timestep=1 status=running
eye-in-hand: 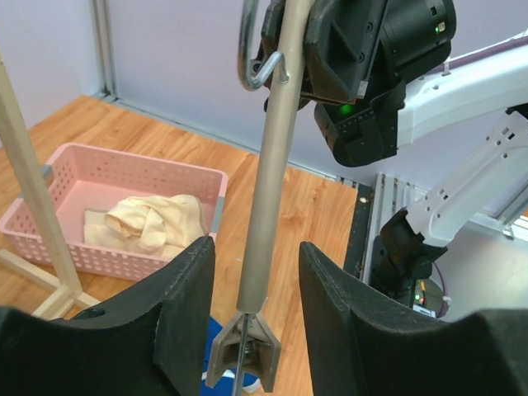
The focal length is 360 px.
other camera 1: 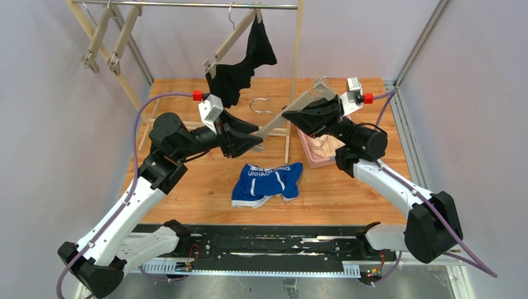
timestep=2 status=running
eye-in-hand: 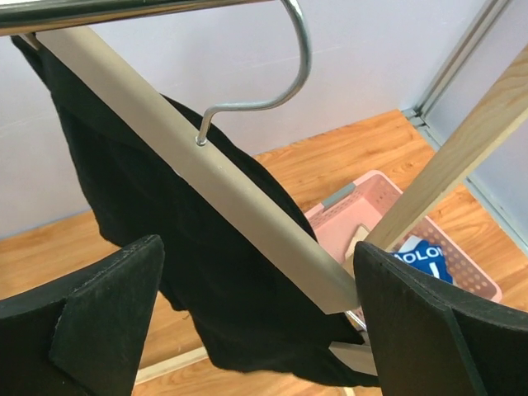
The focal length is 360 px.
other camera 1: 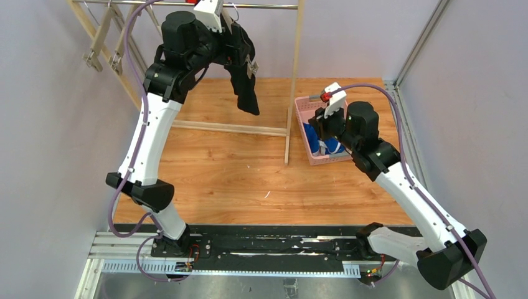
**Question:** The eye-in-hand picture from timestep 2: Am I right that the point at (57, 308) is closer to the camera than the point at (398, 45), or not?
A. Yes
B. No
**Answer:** A

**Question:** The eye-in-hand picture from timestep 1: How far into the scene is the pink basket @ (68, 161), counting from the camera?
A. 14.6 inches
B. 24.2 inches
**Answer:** B

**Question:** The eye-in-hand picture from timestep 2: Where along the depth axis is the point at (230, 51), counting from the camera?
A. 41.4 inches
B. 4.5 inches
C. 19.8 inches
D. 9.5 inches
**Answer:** C

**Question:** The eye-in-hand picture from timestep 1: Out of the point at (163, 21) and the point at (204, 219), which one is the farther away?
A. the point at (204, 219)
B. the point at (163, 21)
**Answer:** B

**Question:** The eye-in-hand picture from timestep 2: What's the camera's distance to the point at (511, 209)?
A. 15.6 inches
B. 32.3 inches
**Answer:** B

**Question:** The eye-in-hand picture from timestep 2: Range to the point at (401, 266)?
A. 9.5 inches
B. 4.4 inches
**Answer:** B

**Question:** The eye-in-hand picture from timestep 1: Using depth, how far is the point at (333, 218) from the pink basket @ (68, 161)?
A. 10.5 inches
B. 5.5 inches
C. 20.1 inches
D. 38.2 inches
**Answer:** C

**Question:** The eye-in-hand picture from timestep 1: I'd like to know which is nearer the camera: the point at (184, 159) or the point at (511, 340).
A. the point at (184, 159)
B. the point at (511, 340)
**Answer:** B

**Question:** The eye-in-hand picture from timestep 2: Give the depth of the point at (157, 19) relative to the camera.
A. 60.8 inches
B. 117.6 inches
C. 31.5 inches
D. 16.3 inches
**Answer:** D

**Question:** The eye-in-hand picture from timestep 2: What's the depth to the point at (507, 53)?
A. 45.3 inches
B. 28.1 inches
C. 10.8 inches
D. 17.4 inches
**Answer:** B

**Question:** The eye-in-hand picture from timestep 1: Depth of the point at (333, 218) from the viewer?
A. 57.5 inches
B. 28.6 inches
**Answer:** B

